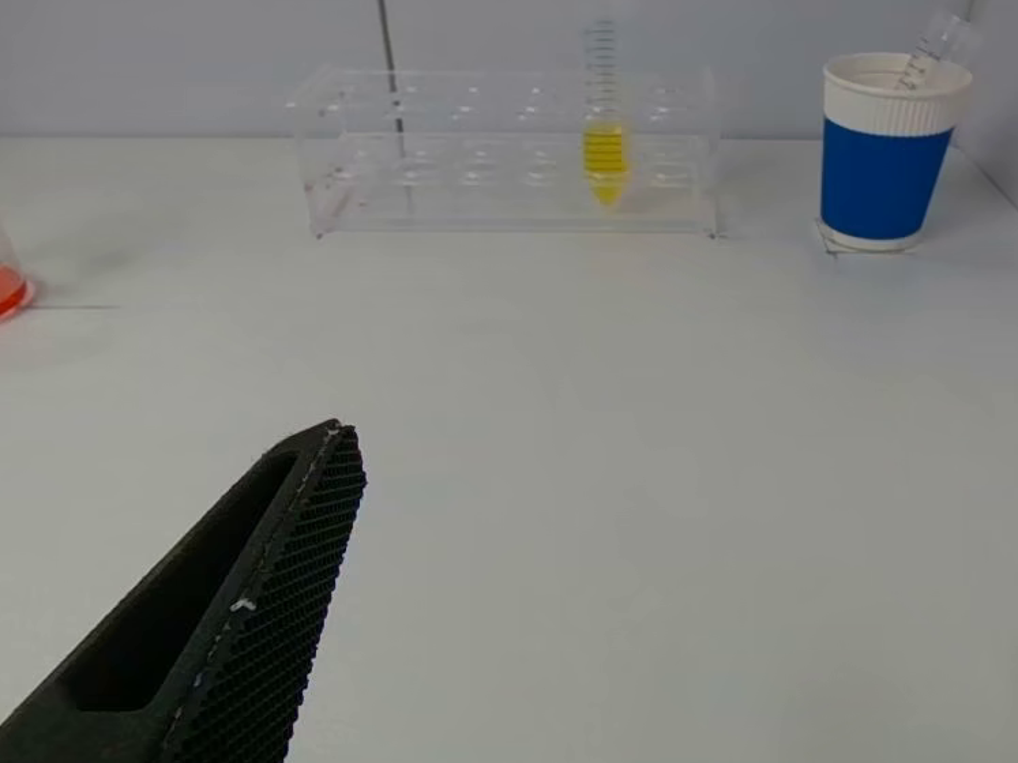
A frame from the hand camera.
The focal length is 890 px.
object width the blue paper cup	2.5 inches.
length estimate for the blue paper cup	4.3 inches.
